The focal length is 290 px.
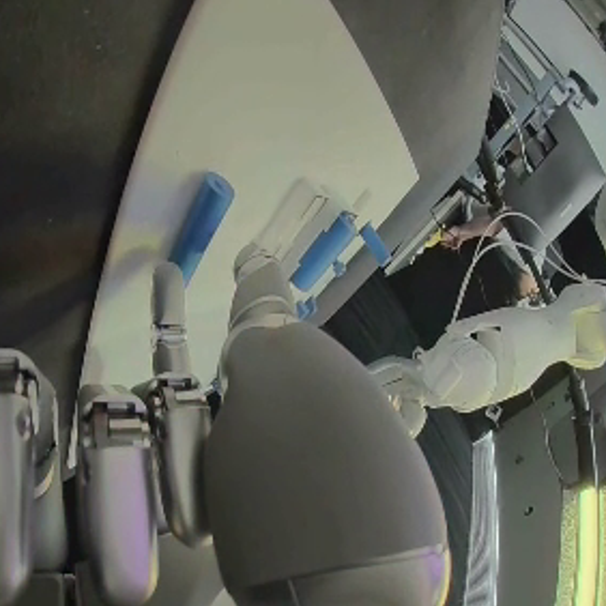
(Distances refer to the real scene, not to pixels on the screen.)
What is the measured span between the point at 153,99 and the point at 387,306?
2.514 meters

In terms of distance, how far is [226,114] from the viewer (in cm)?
10.1

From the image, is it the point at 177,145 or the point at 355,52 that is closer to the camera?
the point at 177,145

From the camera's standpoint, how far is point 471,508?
240.5cm

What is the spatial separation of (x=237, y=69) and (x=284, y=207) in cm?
9.7

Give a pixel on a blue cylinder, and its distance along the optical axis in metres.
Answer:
(200,226), 0.115 metres

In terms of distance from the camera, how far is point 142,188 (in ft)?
0.308

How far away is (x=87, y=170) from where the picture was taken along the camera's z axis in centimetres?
7.3

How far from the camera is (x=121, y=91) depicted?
66 mm

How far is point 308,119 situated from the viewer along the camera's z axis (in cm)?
13.9

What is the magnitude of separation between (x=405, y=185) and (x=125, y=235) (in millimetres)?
352

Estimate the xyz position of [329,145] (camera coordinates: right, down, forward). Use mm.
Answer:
(19, -76, 171)

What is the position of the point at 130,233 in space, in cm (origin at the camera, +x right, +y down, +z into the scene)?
(-6.8, -2.5, 10.3)

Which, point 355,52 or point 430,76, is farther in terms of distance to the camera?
point 430,76

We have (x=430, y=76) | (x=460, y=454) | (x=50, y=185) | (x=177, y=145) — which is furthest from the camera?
(x=460, y=454)

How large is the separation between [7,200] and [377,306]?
2421 mm

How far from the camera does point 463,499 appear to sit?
2.366m

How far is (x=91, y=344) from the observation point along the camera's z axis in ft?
0.420
